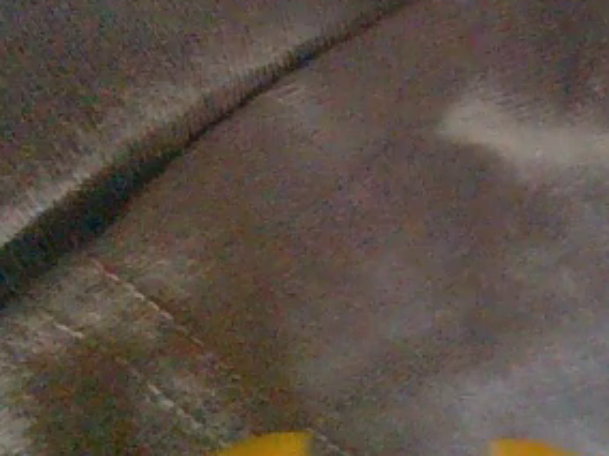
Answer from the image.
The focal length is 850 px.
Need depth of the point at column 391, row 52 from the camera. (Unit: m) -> 0.091 metres
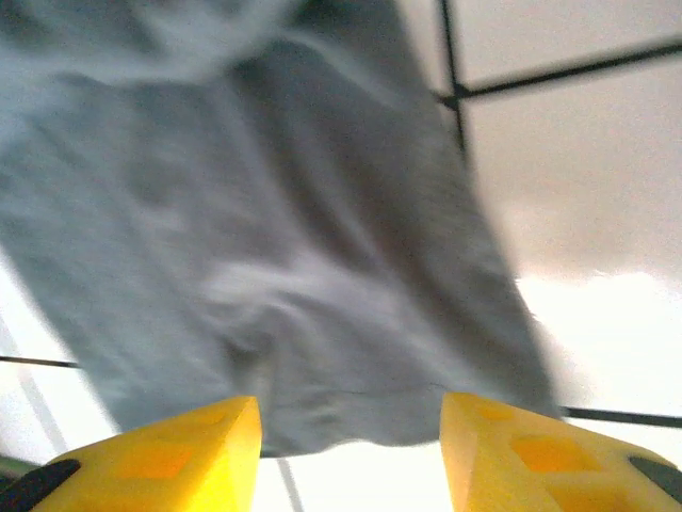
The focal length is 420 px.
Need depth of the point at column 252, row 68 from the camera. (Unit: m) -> 0.132 metres
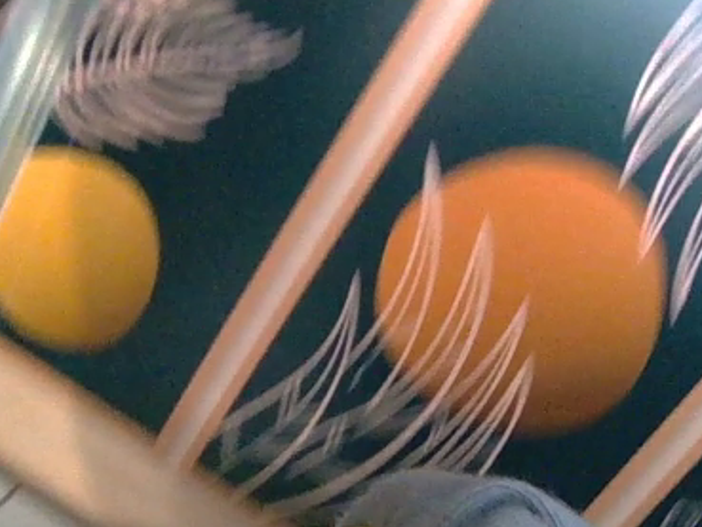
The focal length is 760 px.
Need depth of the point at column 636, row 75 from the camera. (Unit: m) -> 0.541 metres
